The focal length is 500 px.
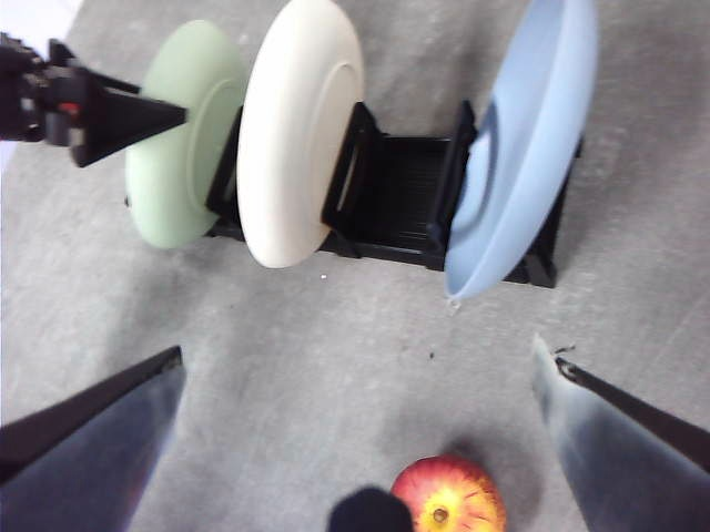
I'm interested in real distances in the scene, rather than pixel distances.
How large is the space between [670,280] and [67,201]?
2.349 ft

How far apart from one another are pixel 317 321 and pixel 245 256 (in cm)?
11.9

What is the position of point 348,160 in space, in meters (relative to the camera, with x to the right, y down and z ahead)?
(-0.012, -0.084, 0.403)

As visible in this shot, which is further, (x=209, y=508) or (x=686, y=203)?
(x=209, y=508)

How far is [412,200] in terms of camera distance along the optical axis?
0.436 meters

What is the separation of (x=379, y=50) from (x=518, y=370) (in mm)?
352

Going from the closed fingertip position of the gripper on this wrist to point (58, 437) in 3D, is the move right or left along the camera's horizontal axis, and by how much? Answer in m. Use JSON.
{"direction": "left", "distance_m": 0.050}

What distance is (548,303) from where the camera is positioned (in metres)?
0.365

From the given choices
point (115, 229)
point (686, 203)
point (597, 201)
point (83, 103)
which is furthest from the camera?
point (115, 229)

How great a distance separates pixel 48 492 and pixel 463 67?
0.468m

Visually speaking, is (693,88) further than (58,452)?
Yes

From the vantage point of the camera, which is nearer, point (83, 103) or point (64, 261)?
point (83, 103)

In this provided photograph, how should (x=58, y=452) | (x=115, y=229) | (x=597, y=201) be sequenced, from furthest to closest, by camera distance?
(x=115, y=229) > (x=597, y=201) > (x=58, y=452)

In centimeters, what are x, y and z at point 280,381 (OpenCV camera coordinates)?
(-7.4, 10.4, 44.4)

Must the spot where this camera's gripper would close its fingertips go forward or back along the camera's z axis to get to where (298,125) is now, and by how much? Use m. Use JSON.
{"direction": "forward", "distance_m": 0.166}

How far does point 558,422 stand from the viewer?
11.8 centimetres

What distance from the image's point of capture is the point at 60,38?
0.882 m

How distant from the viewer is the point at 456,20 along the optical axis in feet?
1.597

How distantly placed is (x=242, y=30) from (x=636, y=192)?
0.505 meters

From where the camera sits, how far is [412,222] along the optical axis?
1.403 feet

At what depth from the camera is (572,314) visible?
35.5 centimetres

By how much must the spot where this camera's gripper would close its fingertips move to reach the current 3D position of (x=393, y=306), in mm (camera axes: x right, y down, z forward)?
(25, 10, 286)

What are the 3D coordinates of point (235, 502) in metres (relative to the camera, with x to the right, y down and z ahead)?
(-0.108, 0.202, 0.425)

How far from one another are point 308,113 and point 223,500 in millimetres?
332

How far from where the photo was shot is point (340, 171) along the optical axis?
390 mm

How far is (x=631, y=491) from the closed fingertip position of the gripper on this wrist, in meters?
0.066

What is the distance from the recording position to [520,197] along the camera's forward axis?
0.749 feet
